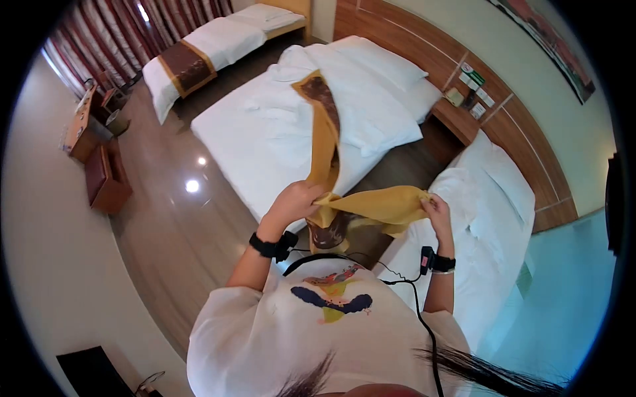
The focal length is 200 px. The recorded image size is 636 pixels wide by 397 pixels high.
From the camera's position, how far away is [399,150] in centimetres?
144.1

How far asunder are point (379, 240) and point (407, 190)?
1008 mm

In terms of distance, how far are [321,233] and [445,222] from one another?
323 mm

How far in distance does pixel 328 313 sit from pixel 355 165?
1025 mm

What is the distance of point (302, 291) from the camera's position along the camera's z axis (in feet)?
0.953

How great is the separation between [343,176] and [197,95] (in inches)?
61.03

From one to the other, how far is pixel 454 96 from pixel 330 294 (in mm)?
1842

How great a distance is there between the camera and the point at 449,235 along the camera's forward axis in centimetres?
41.0

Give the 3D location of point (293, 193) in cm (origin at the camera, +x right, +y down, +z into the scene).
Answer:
(-3.5, -2.3, 37.9)

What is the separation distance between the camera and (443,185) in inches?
44.59

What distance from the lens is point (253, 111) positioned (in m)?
1.225

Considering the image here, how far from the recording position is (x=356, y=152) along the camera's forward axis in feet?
3.797

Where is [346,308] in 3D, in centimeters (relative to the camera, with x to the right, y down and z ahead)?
(4.9, 14.8, 26.4)

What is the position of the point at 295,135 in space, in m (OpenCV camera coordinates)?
(-0.105, -0.430, 1.192)

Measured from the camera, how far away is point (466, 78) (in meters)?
1.054

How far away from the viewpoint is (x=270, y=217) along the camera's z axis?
15.15 inches

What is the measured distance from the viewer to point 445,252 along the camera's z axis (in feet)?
1.283

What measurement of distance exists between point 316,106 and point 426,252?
0.781m
